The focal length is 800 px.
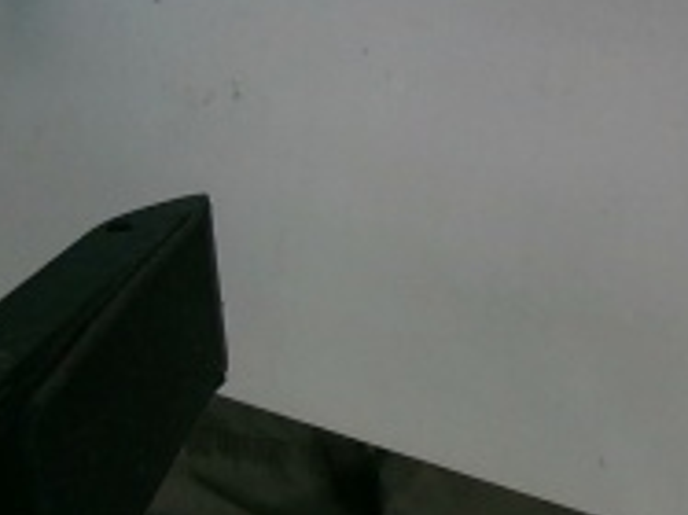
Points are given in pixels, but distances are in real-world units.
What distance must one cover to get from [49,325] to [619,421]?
0.23 m

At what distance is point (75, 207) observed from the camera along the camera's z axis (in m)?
0.36

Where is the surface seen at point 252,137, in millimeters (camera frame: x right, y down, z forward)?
(-33, -46, 314)

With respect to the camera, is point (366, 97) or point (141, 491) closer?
point (141, 491)

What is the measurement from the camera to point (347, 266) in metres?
0.30

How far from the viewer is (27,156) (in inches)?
14.59

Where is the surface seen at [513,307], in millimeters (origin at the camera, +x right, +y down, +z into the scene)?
(59, 17, 275)

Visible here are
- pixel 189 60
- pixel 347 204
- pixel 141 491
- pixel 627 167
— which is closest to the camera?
pixel 141 491

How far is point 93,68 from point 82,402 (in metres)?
0.30

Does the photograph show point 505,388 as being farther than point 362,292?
No

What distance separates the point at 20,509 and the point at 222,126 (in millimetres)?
261

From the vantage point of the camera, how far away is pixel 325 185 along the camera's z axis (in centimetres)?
30.2

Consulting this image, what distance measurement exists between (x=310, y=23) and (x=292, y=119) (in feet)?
0.12

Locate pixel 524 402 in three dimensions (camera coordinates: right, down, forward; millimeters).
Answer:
(64, 51, 279)

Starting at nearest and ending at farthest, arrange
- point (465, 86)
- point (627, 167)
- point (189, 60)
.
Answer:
1. point (627, 167)
2. point (465, 86)
3. point (189, 60)

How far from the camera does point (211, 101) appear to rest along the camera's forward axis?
12.57 inches

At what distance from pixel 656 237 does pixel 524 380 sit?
7.0 cm

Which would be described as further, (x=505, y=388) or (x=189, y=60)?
(x=189, y=60)

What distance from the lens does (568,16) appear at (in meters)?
0.25

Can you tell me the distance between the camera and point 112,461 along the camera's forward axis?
0.262 feet

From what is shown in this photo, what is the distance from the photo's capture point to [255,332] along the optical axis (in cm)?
32.9

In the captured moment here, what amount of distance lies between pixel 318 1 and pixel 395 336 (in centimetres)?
12.5

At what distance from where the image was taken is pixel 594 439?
269mm
